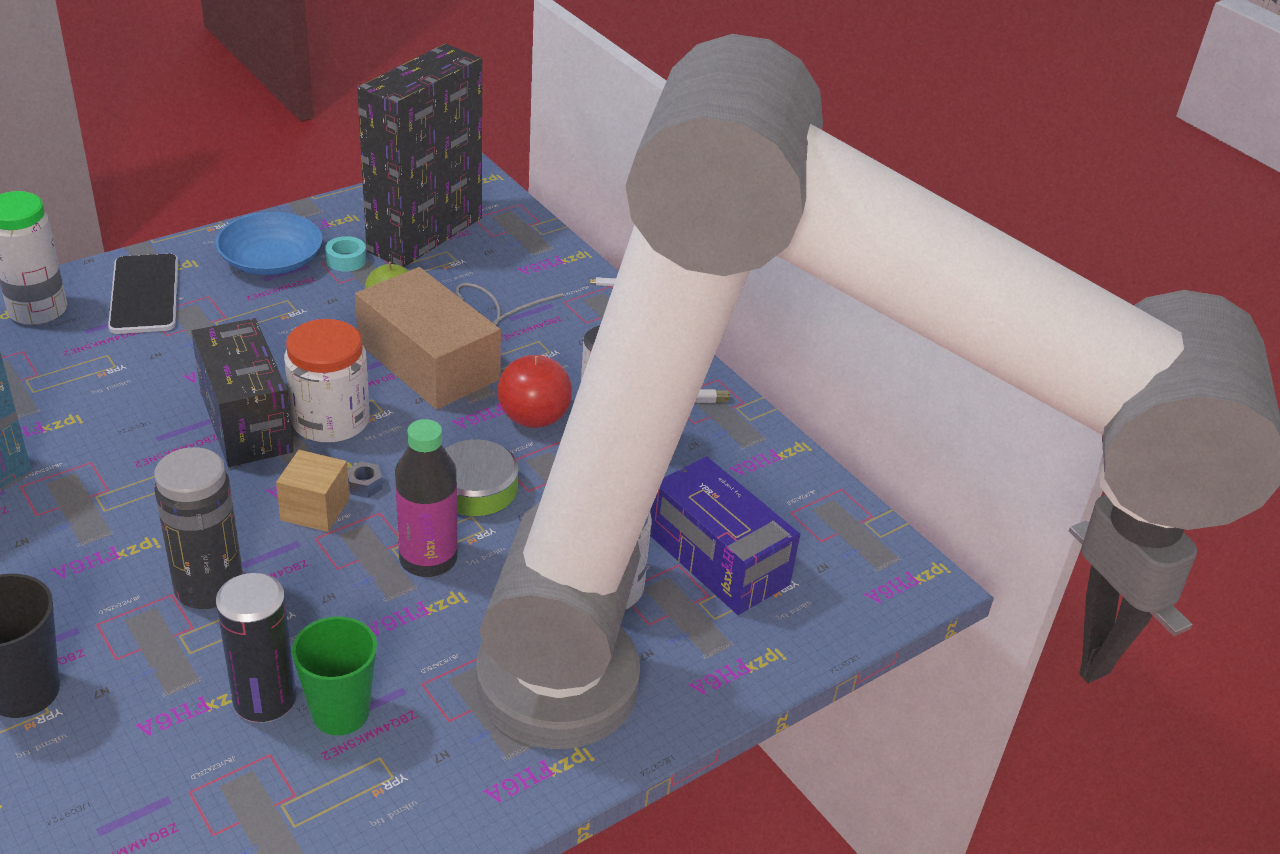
Input: How far is the point at x=243, y=677 from where the picture was taken, in m?
Output: 1.19 m.
Input: What is the depth value of the jar at x=327, y=380, in m?
Output: 1.45 m.
Input: Checking: how far is the can at x=257, y=646 from my camera right now, in m?
Output: 1.16 m.
